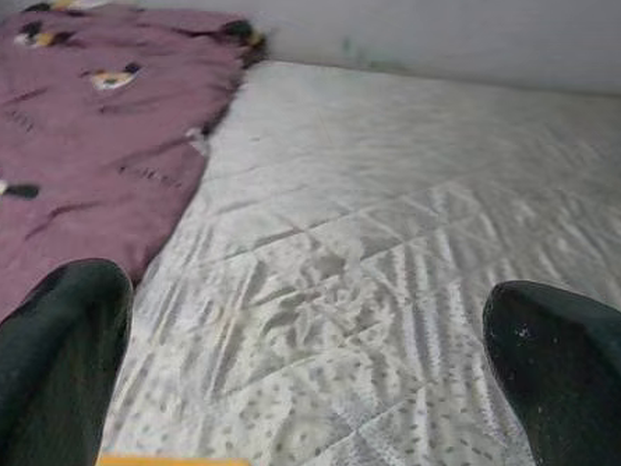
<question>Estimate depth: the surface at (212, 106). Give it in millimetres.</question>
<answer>Approx. 1082 mm.</answer>
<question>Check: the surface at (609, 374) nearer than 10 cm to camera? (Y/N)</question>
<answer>Y.</answer>
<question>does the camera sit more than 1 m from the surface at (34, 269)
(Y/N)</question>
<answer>N.</answer>
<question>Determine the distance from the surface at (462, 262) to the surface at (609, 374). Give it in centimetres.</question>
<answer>Approx. 72.2 cm.</answer>
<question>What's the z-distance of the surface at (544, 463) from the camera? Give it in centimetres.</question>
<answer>Approx. 8.4 cm.</answer>
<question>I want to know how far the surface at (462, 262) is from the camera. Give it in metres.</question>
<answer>Approx. 0.773 m.</answer>
